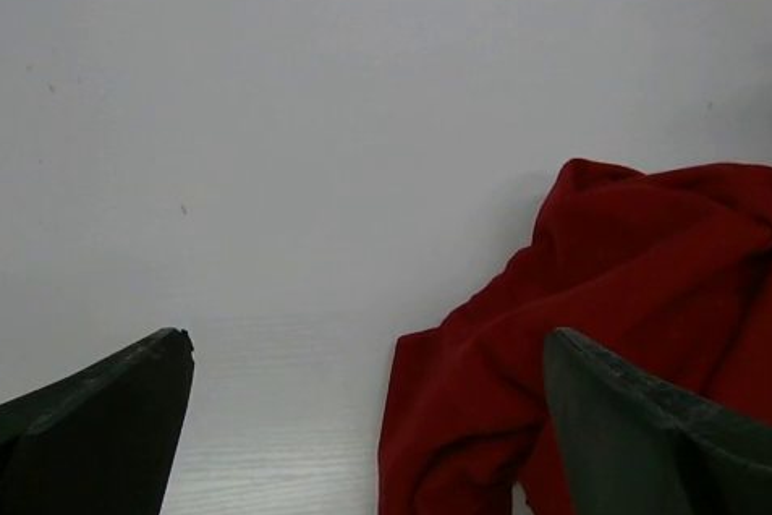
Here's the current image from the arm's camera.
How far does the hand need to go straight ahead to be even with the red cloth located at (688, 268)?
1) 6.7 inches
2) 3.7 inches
2)
